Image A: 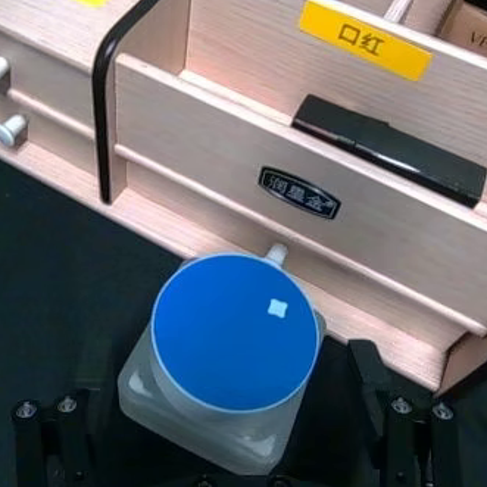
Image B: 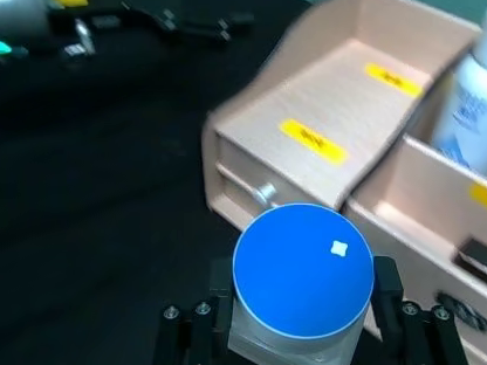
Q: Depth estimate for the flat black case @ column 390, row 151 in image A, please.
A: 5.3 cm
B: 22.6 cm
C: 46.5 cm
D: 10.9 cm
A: B
